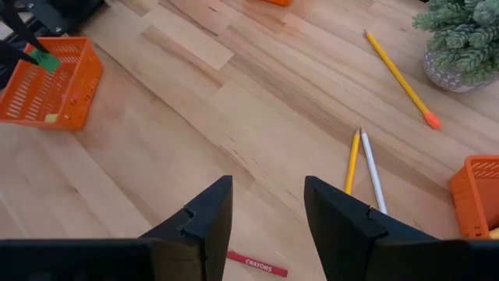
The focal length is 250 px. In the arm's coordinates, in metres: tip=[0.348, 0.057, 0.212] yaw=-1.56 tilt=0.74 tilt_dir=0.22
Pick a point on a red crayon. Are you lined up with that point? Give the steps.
Red crayon: pixel (259, 266)
Spot straight below the gripper: (289, 219)
Offset right in the picture ≈ -0.038 m
Offset up in the picture ≈ -0.054 m
Picture right, in the arm's axes = (cos(yaw), sin(yaw)) = (cos(-1.56), sin(-1.56)) = (0.011, -1.000)
Picture up, in the arm's axes = (-sin(yaw), cos(yaw)) = (1.000, 0.011)
Move = offset right * picture right + offset up * picture up = -0.038 * (0.011, -1.000) + (-0.054) * (1.000, 0.011) = (-0.054, 0.037) m
Target = tip + move = (0.348, 0.057) + (-0.054, 0.037) = (0.294, 0.094) m
Length of the move = sqrt((-0.054)^2 + 0.037^2) = 0.065 m
Lined up (within 0.02 m)? 0.065 >= 0.02, so no
